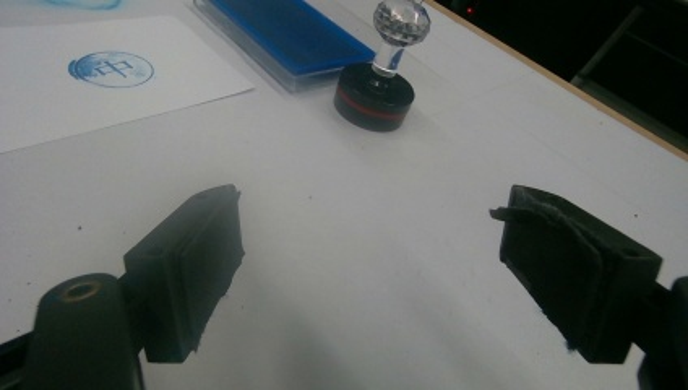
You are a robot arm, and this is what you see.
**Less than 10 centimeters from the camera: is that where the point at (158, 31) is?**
No.

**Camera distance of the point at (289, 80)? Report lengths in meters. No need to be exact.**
Looks like 0.24 meters.

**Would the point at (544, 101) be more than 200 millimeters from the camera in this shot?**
Yes.

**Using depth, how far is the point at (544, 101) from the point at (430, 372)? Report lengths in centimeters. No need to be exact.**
My estimate is 32 centimeters.

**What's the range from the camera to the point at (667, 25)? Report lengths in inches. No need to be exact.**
48 inches from the camera.

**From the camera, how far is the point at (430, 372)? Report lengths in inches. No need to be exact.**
The camera is 5 inches from the point at (430, 372).

